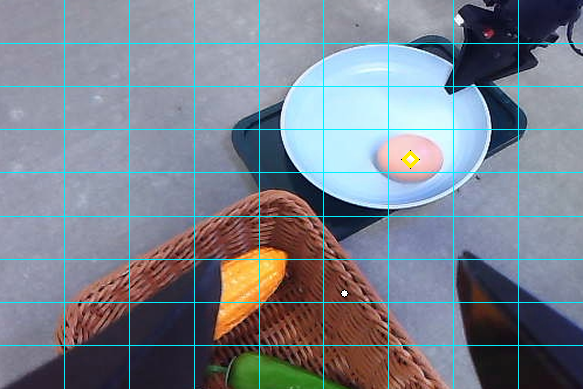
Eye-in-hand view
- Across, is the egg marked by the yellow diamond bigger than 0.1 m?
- no
